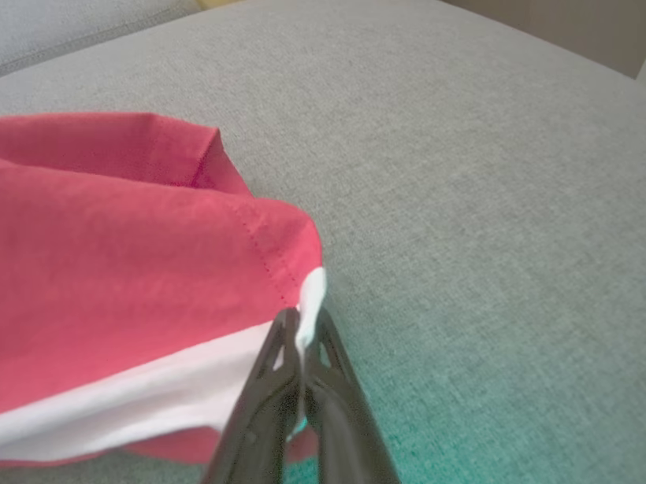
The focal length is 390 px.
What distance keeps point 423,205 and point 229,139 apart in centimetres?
10.0

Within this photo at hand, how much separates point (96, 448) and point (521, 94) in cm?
24.7

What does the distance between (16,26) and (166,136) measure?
1.727 feet

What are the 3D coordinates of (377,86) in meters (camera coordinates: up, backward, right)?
(0.086, -0.229, 0.030)

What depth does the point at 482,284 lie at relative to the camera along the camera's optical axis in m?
0.14

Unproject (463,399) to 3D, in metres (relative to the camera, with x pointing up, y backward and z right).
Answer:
(-0.046, -0.111, 0.041)

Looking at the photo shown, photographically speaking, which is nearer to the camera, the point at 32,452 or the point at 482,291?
the point at 32,452

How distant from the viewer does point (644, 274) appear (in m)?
0.14

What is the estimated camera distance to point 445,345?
0.12 metres

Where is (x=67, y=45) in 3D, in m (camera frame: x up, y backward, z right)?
(0.247, -0.487, -0.320)

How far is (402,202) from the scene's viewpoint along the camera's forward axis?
16.4 centimetres

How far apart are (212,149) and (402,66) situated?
143 mm

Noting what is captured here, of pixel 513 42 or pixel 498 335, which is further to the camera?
pixel 513 42

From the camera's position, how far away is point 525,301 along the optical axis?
5.23 inches

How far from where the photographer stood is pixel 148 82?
250 mm

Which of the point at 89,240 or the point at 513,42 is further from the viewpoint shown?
the point at 513,42

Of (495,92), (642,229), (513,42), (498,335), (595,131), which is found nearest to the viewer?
(498,335)

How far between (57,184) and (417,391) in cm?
12.4

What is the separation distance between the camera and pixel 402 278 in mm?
139

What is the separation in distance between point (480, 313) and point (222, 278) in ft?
0.28

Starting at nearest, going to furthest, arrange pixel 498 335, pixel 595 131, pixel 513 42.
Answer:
pixel 498 335, pixel 595 131, pixel 513 42

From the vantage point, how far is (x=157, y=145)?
0.15m

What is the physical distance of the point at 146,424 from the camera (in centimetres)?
9.5
